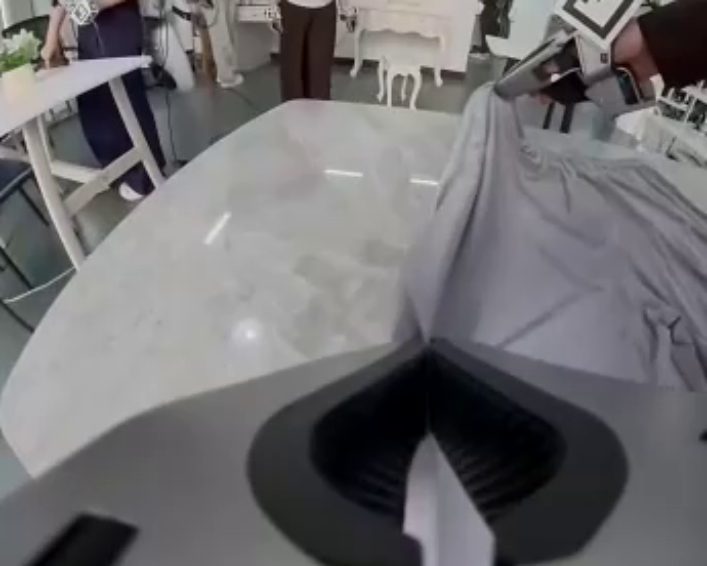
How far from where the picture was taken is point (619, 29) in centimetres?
14.2

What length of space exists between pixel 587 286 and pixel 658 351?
9.0 cm

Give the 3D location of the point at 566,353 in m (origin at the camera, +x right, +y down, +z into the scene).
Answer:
(0.154, 0.062, 0.203)

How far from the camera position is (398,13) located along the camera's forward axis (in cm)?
226.7

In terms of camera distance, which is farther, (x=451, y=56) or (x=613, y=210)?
(x=451, y=56)

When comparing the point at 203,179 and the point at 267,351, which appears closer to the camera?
the point at 267,351

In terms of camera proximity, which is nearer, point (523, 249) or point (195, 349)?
point (195, 349)

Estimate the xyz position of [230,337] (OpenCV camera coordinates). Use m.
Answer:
(-0.092, 0.043, 0.241)

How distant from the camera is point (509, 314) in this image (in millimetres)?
225

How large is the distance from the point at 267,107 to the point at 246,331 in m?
2.492

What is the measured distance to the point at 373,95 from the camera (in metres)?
2.418

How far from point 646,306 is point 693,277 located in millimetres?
103

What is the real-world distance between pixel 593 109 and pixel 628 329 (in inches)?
158.99

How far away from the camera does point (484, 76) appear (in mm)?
2979

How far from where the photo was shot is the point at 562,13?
0.537ft

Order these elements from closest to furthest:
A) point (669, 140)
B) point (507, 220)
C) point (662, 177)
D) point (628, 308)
1. point (628, 308)
2. point (507, 220)
3. point (662, 177)
4. point (669, 140)

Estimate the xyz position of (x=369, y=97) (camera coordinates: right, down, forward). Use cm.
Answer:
(9.3, -161.2, 239.6)

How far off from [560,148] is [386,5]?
10.481 feet

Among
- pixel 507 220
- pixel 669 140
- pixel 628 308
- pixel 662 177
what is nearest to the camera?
pixel 628 308

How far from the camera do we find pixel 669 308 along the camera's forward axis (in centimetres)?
21.7

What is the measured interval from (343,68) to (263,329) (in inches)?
144.31

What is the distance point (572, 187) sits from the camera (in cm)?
34.0

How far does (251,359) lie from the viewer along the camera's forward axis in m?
0.231
